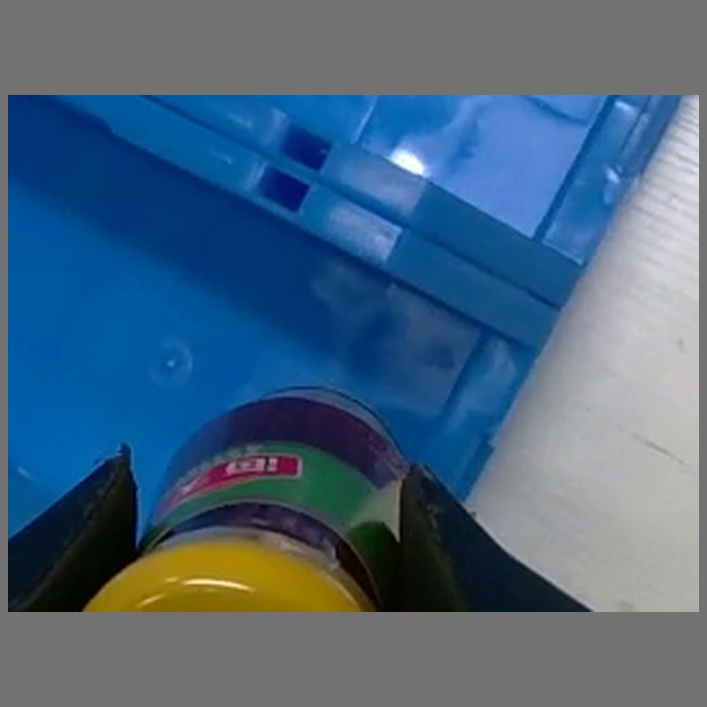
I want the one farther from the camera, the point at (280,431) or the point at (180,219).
The point at (180,219).
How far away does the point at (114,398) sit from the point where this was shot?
Approximately 35.8 cm.
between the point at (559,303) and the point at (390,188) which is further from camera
The point at (559,303).
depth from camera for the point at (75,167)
Approximately 36.2 cm.
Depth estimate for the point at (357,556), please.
Approximately 11.4 cm.
